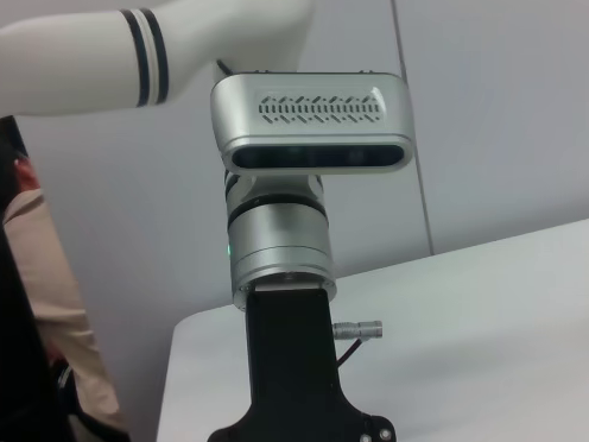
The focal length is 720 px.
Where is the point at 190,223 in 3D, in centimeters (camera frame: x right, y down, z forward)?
(-11.2, 0.3, 77.6)

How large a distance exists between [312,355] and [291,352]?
1.1 centimetres

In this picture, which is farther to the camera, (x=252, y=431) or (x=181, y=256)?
(x=181, y=256)

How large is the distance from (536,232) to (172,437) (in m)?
0.432

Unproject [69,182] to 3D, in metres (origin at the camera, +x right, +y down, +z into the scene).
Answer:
(-0.231, -0.040, 0.749)

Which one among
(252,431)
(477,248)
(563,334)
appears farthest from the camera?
(477,248)

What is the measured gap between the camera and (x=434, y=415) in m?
0.524

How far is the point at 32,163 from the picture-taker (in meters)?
0.741

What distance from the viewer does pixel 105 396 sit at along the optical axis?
62.92 inches

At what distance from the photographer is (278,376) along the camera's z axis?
358mm

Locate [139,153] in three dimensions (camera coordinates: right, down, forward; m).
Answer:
(-0.159, -0.069, 0.745)

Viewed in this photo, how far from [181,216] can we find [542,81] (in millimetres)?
411

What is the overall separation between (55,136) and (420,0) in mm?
391

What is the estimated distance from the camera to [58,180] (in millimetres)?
748

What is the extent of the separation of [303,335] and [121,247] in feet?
1.478

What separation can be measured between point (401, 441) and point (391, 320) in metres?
0.171

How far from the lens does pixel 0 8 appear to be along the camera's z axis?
68.9cm

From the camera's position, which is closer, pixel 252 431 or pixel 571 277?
pixel 252 431

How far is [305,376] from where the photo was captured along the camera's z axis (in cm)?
35.8

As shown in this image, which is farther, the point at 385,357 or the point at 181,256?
the point at 181,256

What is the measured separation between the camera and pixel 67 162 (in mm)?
742

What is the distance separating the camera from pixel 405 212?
2.653 ft

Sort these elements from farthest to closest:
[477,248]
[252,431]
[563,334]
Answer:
[477,248] → [563,334] → [252,431]
